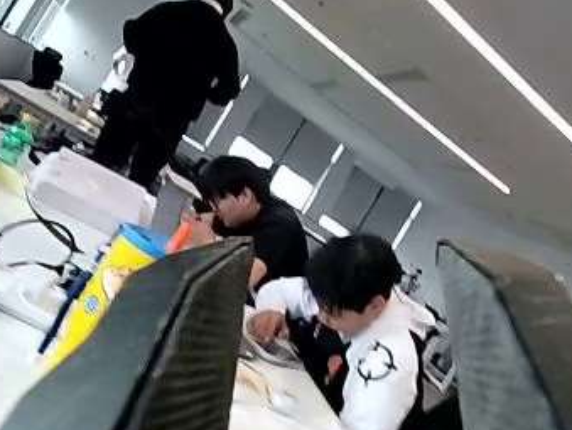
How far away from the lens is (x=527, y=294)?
0.216 feet

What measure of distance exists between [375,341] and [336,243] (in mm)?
241

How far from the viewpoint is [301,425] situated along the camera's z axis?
90.8 centimetres

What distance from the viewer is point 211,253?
8.6cm

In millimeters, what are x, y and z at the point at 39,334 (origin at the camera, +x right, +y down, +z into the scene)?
(-323, 159, 716)

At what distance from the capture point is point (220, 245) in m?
0.093

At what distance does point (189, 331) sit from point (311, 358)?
1280mm

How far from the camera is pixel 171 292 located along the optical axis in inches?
2.94

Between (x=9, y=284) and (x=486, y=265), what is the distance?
768 mm

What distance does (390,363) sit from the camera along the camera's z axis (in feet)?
3.601

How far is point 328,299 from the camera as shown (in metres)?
1.118

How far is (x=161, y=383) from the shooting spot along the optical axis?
62 millimetres

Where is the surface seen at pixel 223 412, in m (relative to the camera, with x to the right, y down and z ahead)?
(-0.010, 0.032, 0.084)

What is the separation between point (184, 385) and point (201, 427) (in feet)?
0.033

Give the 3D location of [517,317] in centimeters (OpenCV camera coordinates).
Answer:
(2.9, 1.3, 6.2)

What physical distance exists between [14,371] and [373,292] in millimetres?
706

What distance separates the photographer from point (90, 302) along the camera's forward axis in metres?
0.597
